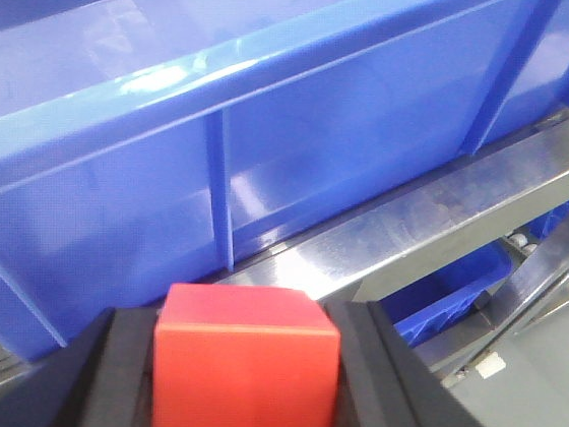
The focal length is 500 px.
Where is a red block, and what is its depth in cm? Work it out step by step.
Location: (247, 356)
Edge pixels: (153, 381), (335, 385)
Span in the image = √((335 − 153)² + (385 − 381)²) = 182 px
Real span ≈ 3.5 cm
Depth = focal length × real span ÷ span in the image = 500 × 3.5 ÷ 182 = 9.6 cm
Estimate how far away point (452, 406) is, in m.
0.082
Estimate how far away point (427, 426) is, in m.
0.077
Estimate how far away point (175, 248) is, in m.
0.264
